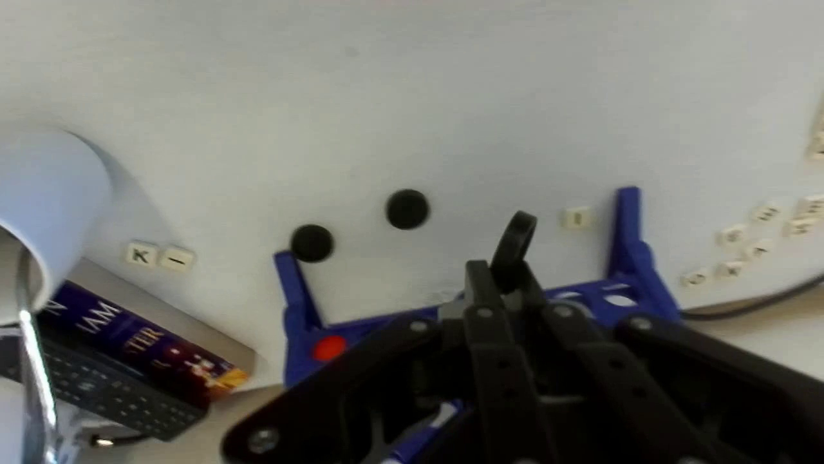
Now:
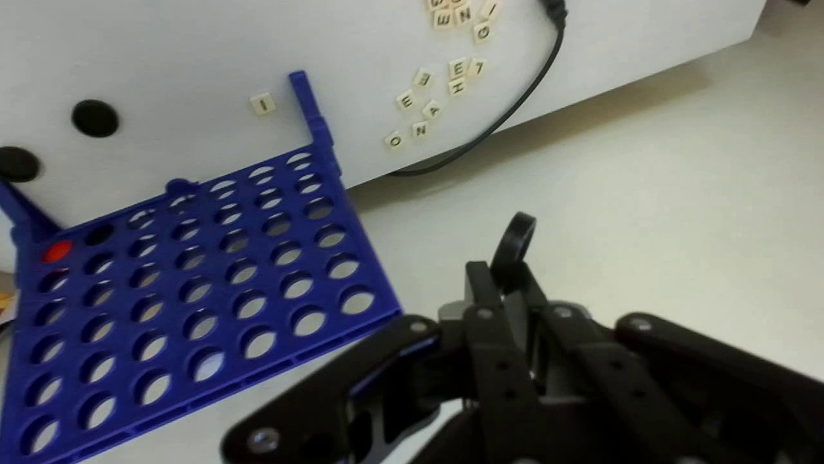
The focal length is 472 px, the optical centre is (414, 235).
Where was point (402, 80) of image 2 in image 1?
[737, 212]
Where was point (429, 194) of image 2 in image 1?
hidden
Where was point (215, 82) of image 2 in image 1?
[539, 187]
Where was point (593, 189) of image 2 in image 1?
out of view
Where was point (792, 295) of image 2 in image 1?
out of view
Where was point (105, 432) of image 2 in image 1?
out of view
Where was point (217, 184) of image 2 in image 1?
hidden
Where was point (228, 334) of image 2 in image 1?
out of view
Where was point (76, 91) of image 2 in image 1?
[400, 178]
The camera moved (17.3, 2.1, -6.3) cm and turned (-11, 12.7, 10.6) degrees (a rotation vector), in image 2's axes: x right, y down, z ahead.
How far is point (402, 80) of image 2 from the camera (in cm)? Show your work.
In image 1: (737, 212)
Lens distortion: small
Corrected for the turn = (737, 212) rotated by (11, -12.7, -10.6) degrees = (594, 81)
Parallax in x = 594 - 402 = 192 px
Pixels from centre = 594 - 414 = 180 px
Depth = (focal length × move right - pixels from centre × move ahead) / parallax = (472 × 17.3 - 180 × (-6.3)) / 192 = (8165.6 - (-1134)) / 192 = 9299.6 / 192 = 48.4 cm
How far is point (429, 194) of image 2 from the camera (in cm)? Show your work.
In image 1: hidden, so can't triangulate
Depth by eye ≈ 61.0 cm
